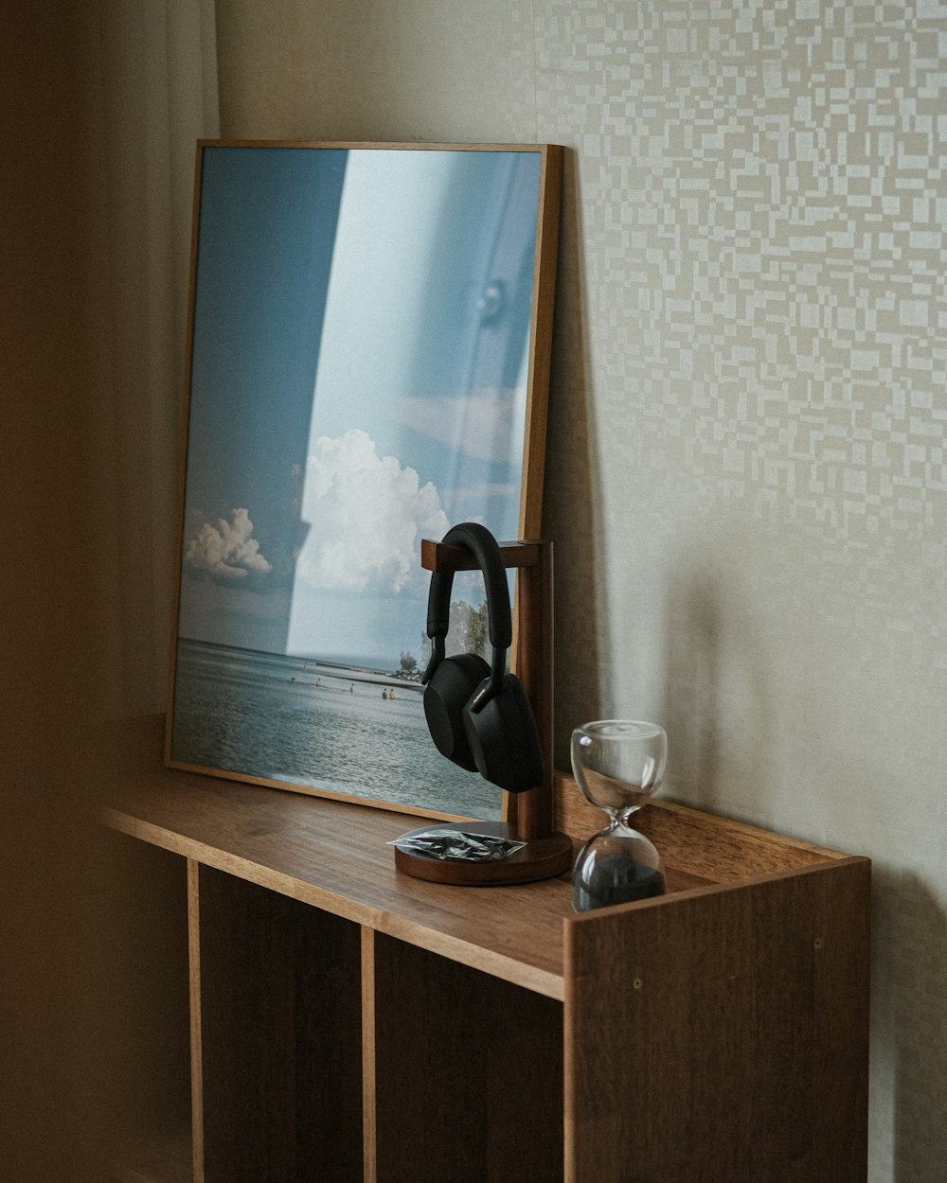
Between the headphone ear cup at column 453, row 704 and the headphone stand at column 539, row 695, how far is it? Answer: approx. 0.12 metres
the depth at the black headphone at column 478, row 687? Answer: approx. 1.57 metres
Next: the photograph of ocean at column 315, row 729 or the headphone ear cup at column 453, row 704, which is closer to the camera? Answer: the headphone ear cup
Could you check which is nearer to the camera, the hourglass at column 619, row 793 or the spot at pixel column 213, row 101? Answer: the hourglass at column 619, row 793
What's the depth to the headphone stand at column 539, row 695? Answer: approx. 1.68 metres
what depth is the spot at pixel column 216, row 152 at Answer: approx. 1.97 metres
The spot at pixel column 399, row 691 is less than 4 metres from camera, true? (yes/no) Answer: yes
